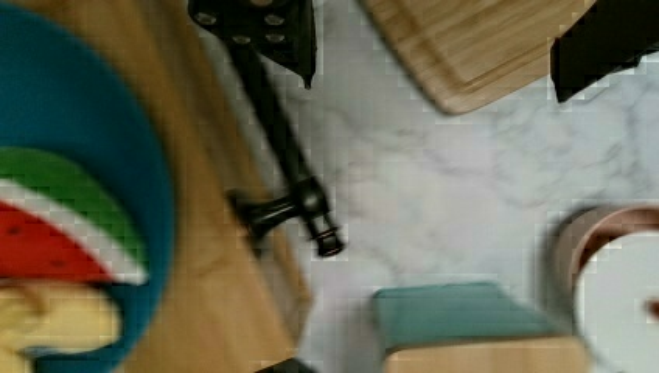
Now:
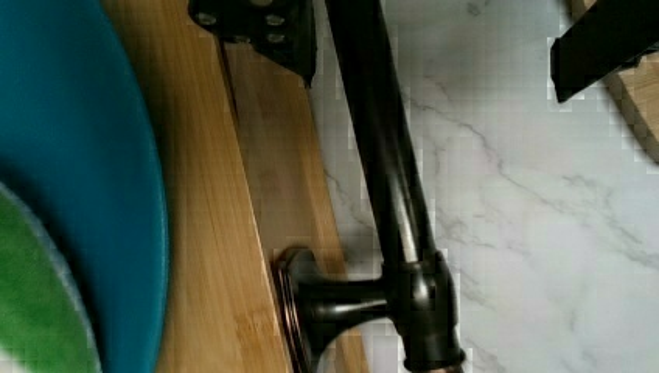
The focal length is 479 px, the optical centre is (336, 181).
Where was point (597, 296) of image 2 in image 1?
[428, 198]
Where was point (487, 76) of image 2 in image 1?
[340, 76]
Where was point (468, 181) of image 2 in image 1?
[340, 143]
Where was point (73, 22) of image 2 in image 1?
[98, 78]
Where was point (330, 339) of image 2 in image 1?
[263, 233]
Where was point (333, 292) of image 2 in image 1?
[260, 207]
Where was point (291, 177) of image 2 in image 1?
[226, 153]
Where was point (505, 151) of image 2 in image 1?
[359, 120]
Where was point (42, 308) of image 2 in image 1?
[113, 214]
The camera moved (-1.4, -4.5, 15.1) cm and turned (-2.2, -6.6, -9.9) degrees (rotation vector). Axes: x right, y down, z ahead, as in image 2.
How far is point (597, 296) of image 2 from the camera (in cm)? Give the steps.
Same point in image 1: (428, 198)
Lens distortion: small
With the camera's turn undone = (428, 198) rotated by (2.2, 6.6, 9.9) degrees = (483, 201)
Disparity in x = 483 - 597 = -114 px
Pixels from centre = 483 - 336 = 147 px
Depth = (focal length * move right - pixels from centre * move ahead) / disparity = (479 * (-1.4) - 147 * 15.1) / (-114) = (-670.6 - 2219.7) / (-114) = -2890.3 / (-114) = 25.4 cm
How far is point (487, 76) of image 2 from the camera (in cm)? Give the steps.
Same point in image 1: (340, 76)
Lens distortion: small
With the camera's turn undone = (340, 76) rotated by (2.2, 6.6, 9.9) degrees = (416, 63)
Disparity in x = 416 - 487 = -71 px
Pixels from centre = 416 - 336 = 80 px
Depth = (focal length * move right - pixels from centre * move ahead) / disparity = (479 * (-1.4) - 80 * 15.1) / (-71) = (-670.6 - 1208) / (-71) = -1878.6 / (-71) = 26.5 cm
